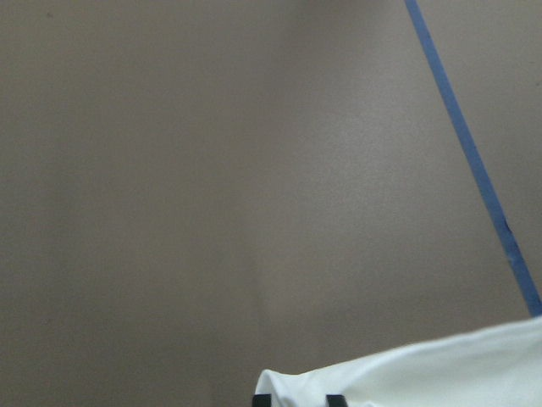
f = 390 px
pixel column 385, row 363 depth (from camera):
208 millimeters.
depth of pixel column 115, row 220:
233 millimeters.
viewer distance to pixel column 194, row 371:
203 millimeters.
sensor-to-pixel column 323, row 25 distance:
304 millimeters.
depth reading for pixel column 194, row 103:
268 millimeters.
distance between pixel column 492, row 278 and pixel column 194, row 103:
218 millimeters.
